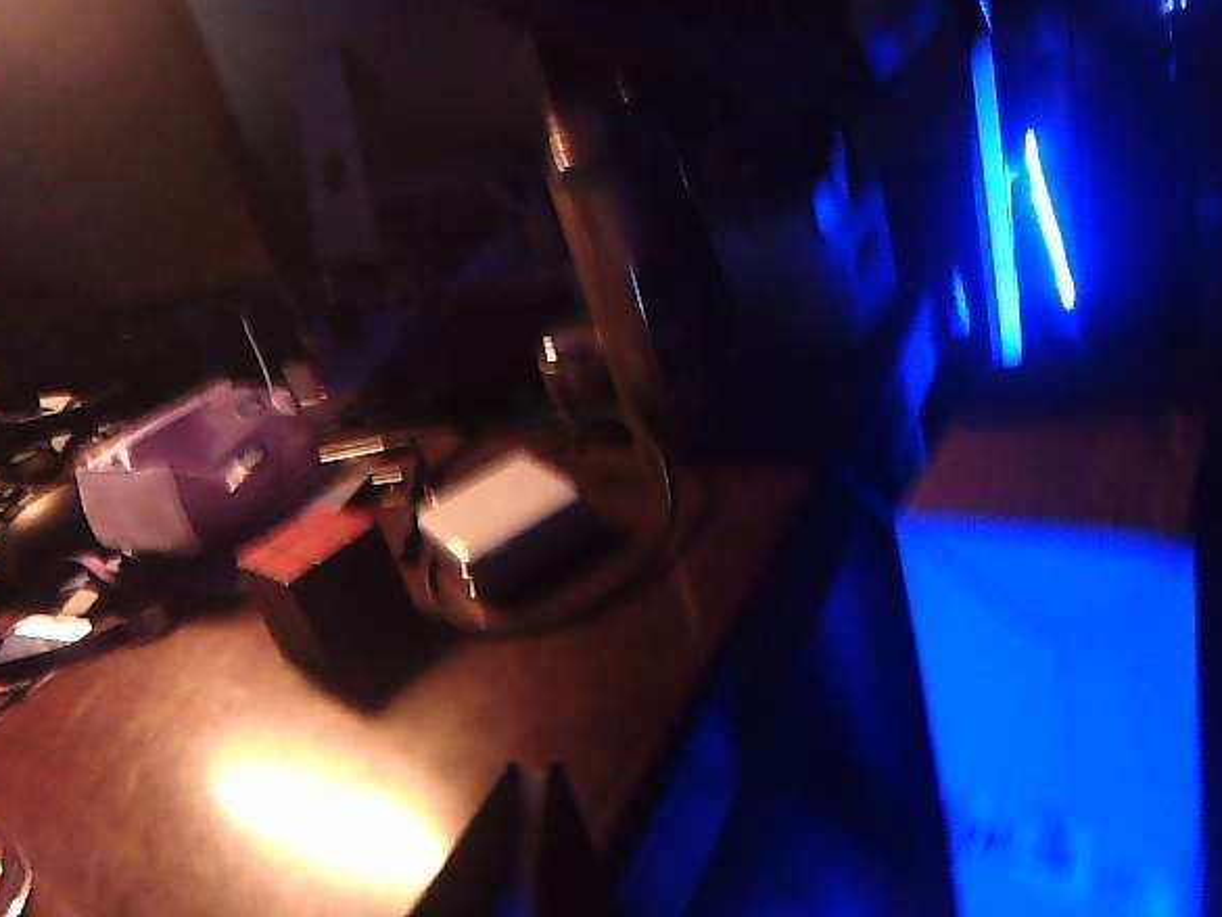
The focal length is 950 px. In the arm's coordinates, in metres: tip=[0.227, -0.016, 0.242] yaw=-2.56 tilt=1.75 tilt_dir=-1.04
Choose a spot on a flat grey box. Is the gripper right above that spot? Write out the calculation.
Flat grey box: pixel (500, 521)
Where the gripper would land: below the picture
Offset right in the picture ≈ -0.114 m
Offset up in the picture ≈ 0.403 m
Picture right, in the arm's axes = (cos(yaw), sin(yaw)) = (cos(-2.56), sin(-2.56)) = (-0.836, -0.549)
Picture up, in the arm's axes = (-sin(yaw), cos(yaw)) = (0.549, -0.836)
Move = offset right * picture right + offset up * picture up = -0.114 * (-0.836, -0.549) + 0.403 * (0.549, -0.836) = (0.317, -0.274) m
Target = tip + move = (0.227, -0.016) + (0.317, -0.274) = (0.544, -0.290) m
Distance to move = sqrt(0.317^2 + (-0.274)^2) = 0.419 m
Lined up (within 0.02 m)? 0.419 >= 0.02, so no
